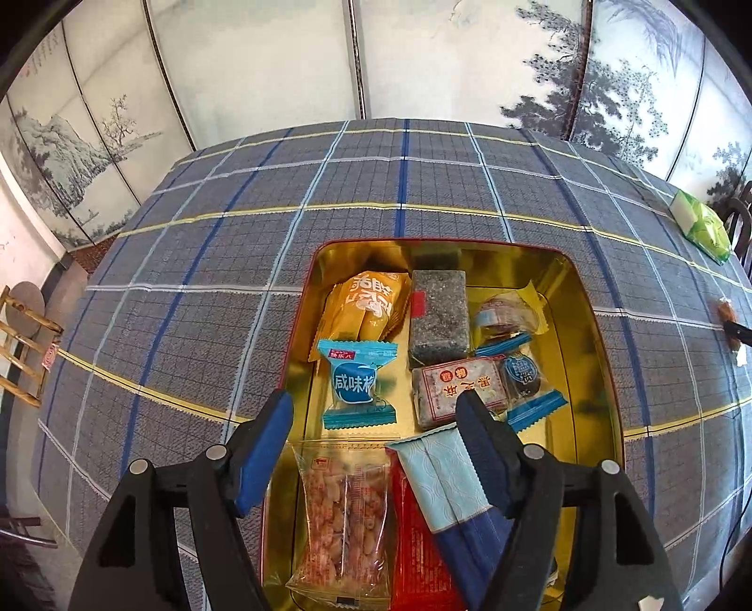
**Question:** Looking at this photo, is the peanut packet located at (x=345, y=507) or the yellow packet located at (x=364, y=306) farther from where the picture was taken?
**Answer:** the yellow packet

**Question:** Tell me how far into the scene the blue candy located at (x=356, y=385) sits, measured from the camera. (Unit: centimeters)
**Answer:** around 14.9 centimeters

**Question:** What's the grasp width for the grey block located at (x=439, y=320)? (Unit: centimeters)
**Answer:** around 3.6 centimeters

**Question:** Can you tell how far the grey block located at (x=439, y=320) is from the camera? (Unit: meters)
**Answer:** around 0.170 meters

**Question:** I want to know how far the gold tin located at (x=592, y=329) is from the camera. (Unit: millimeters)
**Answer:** around 138 millimeters

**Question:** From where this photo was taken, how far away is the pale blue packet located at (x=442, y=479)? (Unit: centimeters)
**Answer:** around 12.0 centimeters

